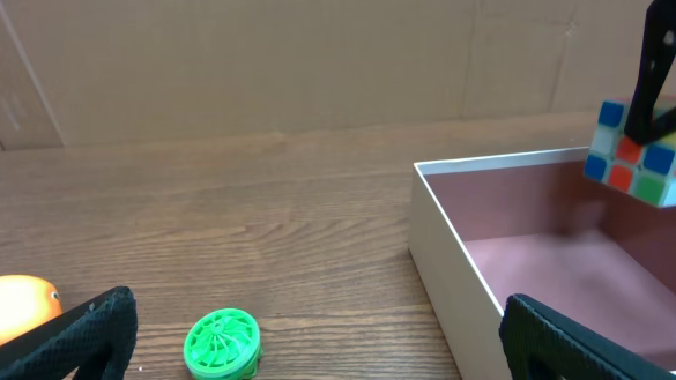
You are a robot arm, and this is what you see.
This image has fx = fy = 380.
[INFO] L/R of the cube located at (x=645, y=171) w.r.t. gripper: Right.
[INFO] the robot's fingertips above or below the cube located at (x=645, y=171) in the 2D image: Below.
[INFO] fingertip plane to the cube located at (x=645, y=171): 14.0 centimeters.
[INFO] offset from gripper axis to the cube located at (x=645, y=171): 20.4 centimeters to the right; 2.9 centimeters down.
